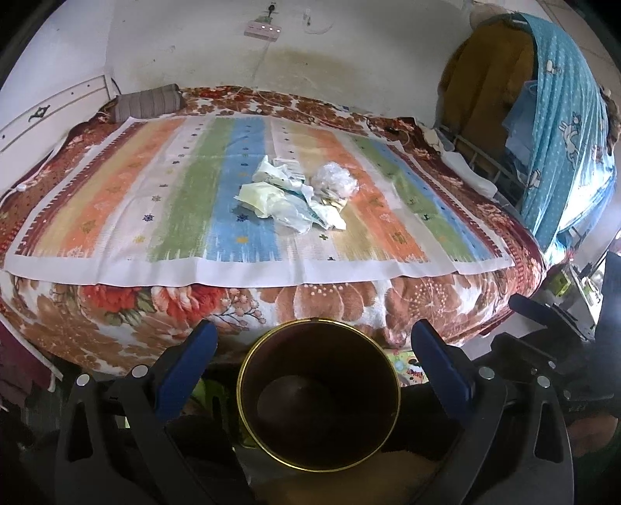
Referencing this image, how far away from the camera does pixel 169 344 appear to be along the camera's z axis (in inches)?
13.65

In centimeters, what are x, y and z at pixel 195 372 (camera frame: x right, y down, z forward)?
(-4.9, 4.8, 8.1)

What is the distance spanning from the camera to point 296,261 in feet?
1.236

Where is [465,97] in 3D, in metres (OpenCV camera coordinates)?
(0.891, -0.938, 0.954)

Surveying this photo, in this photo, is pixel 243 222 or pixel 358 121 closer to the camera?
pixel 243 222

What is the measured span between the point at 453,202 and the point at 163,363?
0.932 m

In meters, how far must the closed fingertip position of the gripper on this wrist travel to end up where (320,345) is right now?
0.324

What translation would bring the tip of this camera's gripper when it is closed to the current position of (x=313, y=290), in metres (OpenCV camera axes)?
(-0.001, 0.017, 0.230)

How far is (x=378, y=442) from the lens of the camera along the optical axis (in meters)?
0.254

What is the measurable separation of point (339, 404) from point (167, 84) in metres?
1.637

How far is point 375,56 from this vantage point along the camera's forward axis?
97.7cm

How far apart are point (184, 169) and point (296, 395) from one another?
2.016ft

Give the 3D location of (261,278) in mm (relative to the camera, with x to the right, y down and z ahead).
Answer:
(-79, 32, 344)

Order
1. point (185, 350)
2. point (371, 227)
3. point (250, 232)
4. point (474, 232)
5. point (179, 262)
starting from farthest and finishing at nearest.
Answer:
1. point (474, 232)
2. point (371, 227)
3. point (250, 232)
4. point (179, 262)
5. point (185, 350)

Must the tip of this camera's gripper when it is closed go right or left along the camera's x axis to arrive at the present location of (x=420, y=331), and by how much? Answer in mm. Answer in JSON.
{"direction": "right", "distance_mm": 49}

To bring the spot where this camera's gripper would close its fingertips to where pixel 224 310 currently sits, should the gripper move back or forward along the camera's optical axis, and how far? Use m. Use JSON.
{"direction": "forward", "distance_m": 0.191}

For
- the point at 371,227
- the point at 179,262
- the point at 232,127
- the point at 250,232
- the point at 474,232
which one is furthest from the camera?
the point at 232,127

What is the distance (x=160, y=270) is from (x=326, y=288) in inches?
10.14

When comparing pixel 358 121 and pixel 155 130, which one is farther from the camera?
pixel 358 121

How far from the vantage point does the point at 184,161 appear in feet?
1.738

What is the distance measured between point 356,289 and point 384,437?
9.57 inches

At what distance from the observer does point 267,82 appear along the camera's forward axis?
1.041m

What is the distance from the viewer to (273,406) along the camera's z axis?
465 mm

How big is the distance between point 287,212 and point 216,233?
12.9 cm

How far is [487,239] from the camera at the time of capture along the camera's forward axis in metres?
0.619

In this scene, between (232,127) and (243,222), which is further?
(232,127)

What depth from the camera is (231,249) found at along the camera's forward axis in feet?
1.201
